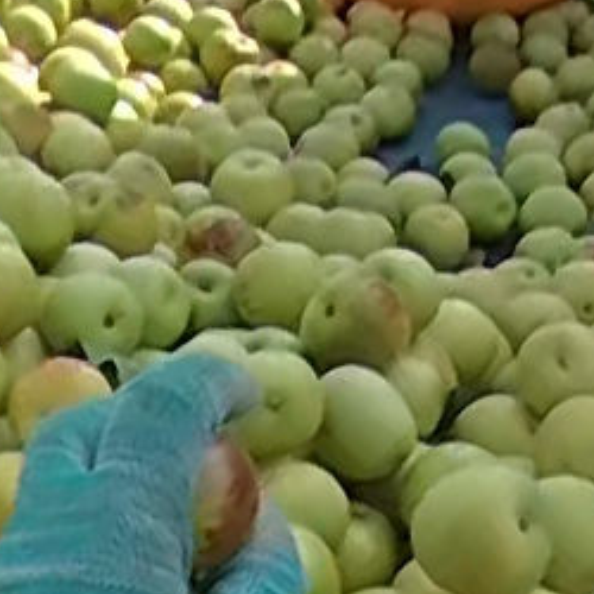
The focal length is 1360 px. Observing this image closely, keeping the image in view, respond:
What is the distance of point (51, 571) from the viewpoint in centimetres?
28.2

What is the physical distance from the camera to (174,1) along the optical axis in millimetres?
958

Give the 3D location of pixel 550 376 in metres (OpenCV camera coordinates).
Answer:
(0.092, 0.029, 0.495)

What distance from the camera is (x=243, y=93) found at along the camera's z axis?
834mm

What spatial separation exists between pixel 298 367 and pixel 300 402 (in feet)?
0.038

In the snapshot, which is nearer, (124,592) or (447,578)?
(124,592)

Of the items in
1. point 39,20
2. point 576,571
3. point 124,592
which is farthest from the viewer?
point 39,20

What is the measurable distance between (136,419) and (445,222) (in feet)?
1.558

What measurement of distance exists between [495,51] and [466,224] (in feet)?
0.874

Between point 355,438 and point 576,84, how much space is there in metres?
0.531

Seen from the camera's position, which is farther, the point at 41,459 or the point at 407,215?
the point at 407,215

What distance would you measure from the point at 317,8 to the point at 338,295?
510 mm

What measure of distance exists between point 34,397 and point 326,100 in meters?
0.461

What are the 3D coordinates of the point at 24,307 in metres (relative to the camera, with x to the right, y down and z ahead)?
(-0.097, 0.004, 0.484)

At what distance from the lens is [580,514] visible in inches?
16.79

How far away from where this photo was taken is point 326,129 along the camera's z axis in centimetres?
83.4

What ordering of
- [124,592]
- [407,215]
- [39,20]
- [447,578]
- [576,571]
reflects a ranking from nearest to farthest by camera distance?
[124,592] → [447,578] → [576,571] → [407,215] → [39,20]

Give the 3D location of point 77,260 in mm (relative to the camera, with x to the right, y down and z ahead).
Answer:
(-89, -15, 554)

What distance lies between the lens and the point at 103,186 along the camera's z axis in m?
0.587

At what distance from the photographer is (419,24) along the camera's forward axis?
0.971m

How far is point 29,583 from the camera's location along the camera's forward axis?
28.3cm

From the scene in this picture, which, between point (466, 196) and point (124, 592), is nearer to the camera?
point (124, 592)

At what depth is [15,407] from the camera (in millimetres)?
448
